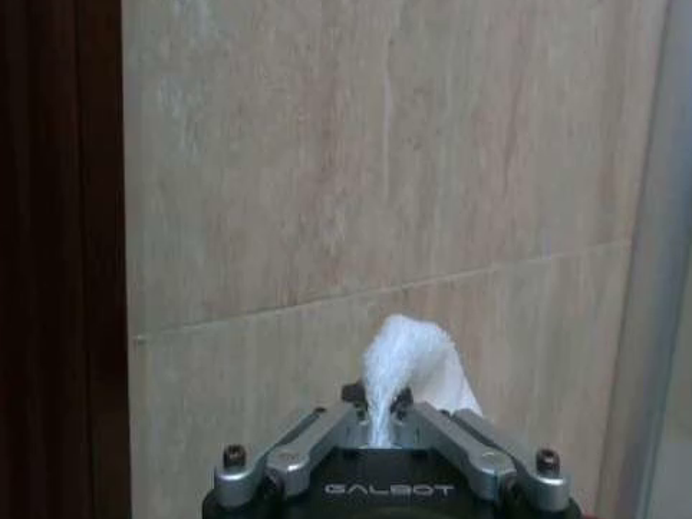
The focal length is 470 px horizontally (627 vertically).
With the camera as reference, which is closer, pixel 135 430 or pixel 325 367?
pixel 135 430

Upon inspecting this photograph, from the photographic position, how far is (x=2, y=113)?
0.441 ft

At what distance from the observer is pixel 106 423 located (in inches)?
6.46

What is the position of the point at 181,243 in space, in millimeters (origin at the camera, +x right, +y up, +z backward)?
(-59, 5, -170)

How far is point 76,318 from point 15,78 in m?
0.06

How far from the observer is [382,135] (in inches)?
8.73

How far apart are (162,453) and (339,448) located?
7.3 cm

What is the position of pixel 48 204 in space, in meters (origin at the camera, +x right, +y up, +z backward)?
(-0.092, 0.013, -0.145)

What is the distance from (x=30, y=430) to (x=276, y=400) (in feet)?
0.29

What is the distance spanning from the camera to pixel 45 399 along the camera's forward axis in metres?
0.15

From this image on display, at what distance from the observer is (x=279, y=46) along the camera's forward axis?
0.18 metres

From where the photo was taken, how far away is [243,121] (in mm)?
175

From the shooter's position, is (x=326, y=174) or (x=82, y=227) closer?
(x=82, y=227)

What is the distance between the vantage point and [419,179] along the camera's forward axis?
0.25 metres

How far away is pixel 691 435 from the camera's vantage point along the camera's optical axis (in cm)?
44.1

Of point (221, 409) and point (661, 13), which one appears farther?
point (661, 13)

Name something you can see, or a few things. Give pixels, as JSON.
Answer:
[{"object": "towel", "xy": [408, 344]}]

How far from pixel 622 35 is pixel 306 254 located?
12.91 inches
